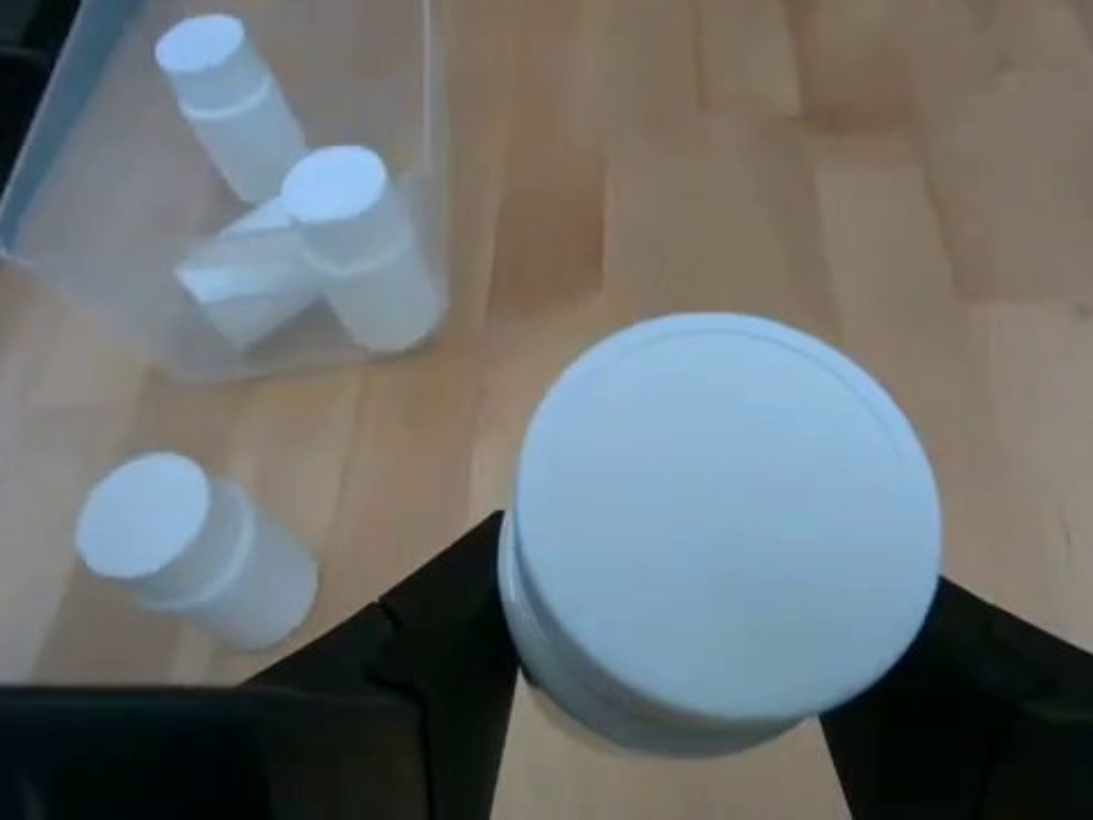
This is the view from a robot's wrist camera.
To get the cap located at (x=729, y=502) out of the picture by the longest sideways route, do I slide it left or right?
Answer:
Left.
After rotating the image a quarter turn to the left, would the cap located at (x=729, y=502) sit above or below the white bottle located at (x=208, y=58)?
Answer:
Above.
